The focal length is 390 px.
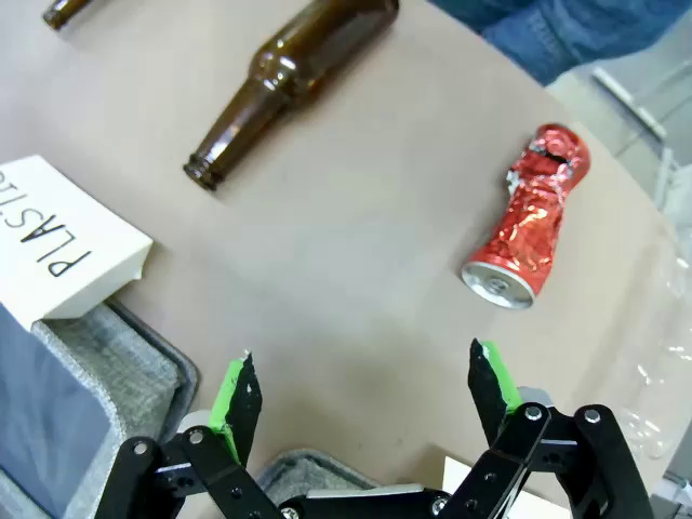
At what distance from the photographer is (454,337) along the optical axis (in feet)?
0.758

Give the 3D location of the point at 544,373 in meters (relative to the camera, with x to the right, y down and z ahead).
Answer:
(0.135, 0.067, 0.228)

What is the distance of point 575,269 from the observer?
239mm

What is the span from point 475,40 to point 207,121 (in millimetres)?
212

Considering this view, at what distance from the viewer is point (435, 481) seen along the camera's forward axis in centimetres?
21.8

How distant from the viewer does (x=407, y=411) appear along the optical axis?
0.222 m

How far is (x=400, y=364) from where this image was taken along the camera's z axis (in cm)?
22.6

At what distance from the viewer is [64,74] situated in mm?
245

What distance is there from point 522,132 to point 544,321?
0.441 feet

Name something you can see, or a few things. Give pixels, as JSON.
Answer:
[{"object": "crushed shiny red can", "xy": [530, 216]}]

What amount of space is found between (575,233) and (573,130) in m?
0.083

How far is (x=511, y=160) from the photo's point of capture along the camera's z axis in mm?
248

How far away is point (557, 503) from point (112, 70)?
0.460 m

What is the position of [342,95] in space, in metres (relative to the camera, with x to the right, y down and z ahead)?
(0.003, -0.121, 0.254)

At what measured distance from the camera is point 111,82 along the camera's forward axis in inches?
9.61
